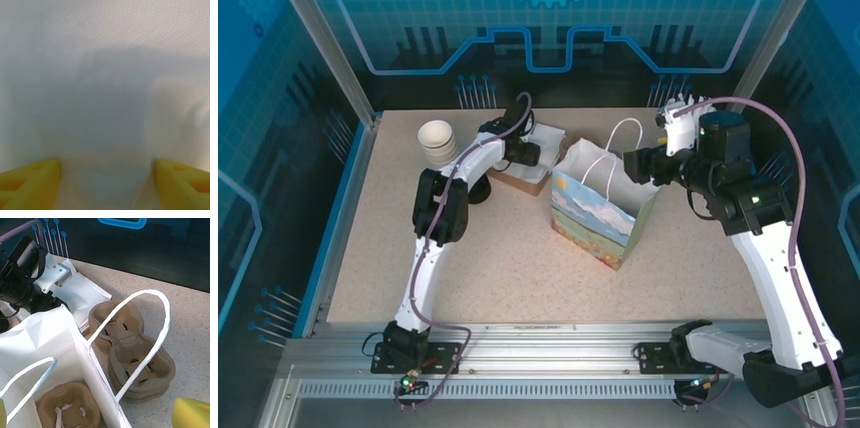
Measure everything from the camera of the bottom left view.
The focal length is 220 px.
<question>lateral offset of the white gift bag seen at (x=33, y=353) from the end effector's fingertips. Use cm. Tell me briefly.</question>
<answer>Maybe 7.2 cm to the left.</answer>
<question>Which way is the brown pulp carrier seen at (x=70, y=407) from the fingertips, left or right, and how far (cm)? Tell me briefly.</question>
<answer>Just about 3.3 cm to the left.</answer>
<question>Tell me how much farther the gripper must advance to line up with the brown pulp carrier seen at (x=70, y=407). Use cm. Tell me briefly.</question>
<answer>26.6 cm ahead.</answer>
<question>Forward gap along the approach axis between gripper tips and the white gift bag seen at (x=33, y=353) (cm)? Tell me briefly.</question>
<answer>The white gift bag seen at (x=33, y=353): 18.6 cm.</answer>
